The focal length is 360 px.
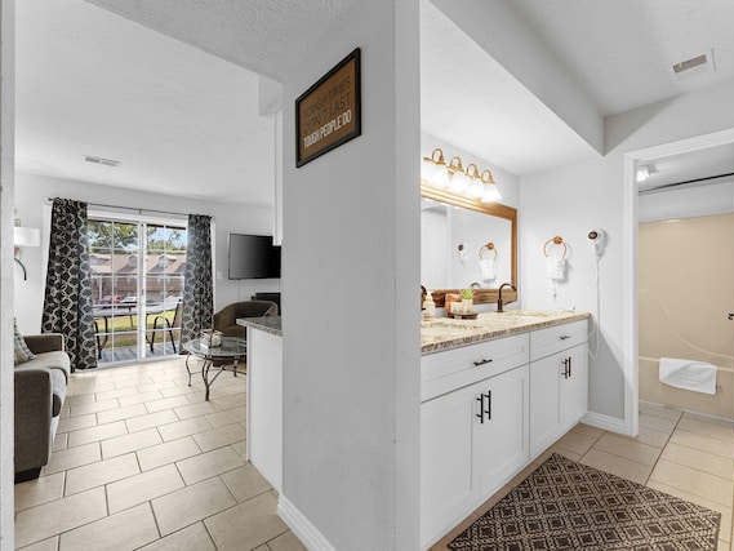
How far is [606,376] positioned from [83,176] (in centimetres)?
584

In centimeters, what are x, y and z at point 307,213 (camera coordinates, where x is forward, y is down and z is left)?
(157, -27, 26)

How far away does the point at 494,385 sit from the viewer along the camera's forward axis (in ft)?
5.65

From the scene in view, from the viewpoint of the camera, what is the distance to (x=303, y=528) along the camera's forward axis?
1.57 m

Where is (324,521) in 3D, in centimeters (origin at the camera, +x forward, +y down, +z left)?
(145, 100, 17)

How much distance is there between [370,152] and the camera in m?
1.23

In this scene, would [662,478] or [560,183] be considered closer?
[662,478]

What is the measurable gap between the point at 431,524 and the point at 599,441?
1.70 meters

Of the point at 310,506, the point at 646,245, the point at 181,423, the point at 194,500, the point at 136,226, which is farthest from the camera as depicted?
the point at 136,226

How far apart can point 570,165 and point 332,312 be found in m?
2.54

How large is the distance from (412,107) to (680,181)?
361 cm

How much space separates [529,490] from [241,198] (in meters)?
5.22

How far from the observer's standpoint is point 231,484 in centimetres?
205

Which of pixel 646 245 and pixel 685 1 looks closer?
pixel 685 1

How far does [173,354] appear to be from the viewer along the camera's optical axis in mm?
5472

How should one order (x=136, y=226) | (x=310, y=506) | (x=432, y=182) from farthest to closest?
(x=136, y=226) → (x=432, y=182) → (x=310, y=506)

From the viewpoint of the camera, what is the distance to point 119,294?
16.6 ft

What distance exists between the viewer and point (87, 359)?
4560 millimetres

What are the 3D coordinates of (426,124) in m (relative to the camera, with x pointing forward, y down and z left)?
(2.24, -0.95, -0.38)

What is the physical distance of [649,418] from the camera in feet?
9.27

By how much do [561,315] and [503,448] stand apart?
1.16 metres

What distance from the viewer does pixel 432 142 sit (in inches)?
94.7

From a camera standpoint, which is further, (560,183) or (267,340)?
(560,183)
